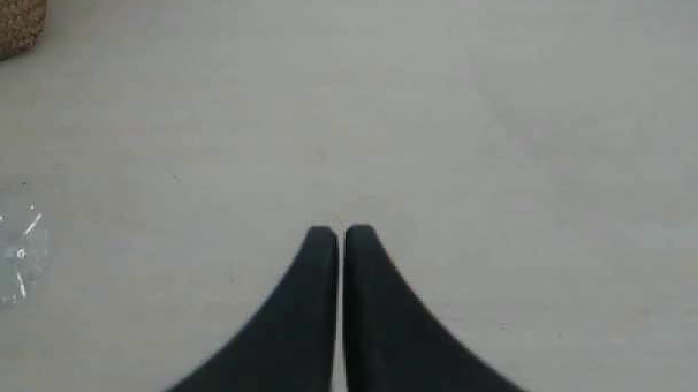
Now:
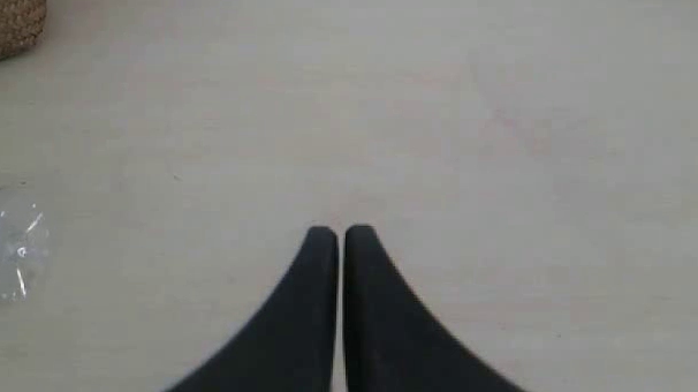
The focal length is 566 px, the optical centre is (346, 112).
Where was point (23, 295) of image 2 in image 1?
[23, 298]
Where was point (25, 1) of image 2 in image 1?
[25, 1]
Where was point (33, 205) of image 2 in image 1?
[34, 206]
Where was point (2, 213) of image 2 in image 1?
[1, 216]
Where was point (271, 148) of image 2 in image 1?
[270, 148]
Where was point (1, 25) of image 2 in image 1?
[1, 26]
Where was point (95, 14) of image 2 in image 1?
[94, 14]
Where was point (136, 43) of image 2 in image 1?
[136, 43]
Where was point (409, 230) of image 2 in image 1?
[408, 230]
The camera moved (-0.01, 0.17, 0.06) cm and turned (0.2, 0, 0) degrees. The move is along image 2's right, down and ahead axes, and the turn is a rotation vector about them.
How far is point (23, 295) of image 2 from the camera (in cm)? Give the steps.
In image 1: (23, 298)
Lens distortion: small
With the camera's turn undone = (23, 298) rotated by (-0.2, 0, 0) degrees = (23, 300)
Parallax in y = 300 - 295 = 5 px, too small to triangulate
Depth: about 30.9 cm
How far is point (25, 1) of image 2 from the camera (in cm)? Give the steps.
In image 1: (25, 1)
Lens distortion: small
With the camera's turn undone = (25, 1) rotated by (-0.2, 0, 0) degrees = (25, 3)
Parallax in y = 3 - 1 = 2 px, too small to triangulate
Depth: about 50.1 cm
